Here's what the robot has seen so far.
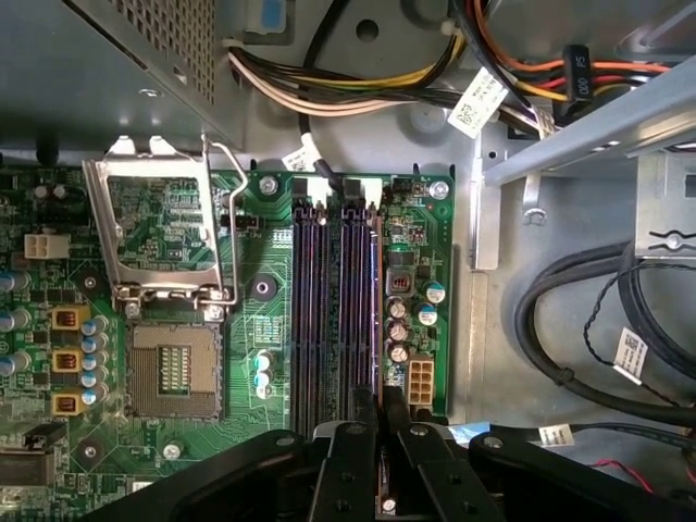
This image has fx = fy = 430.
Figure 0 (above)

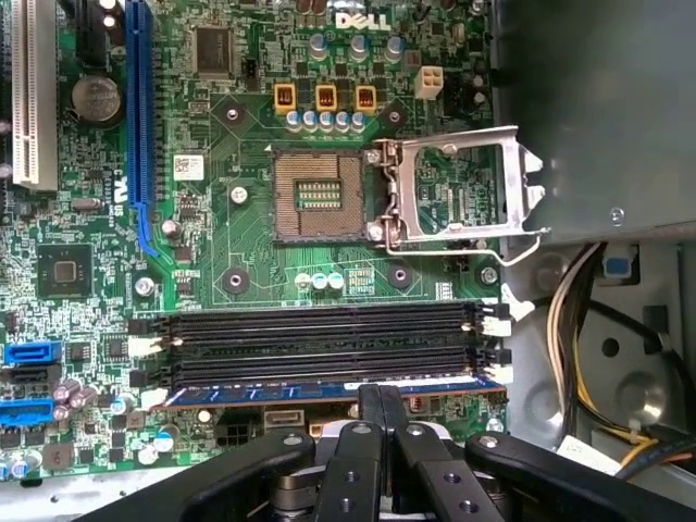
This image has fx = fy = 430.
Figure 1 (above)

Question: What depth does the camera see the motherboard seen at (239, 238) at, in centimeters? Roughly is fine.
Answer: 19

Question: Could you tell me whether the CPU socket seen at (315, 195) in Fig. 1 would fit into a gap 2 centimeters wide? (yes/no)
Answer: No.

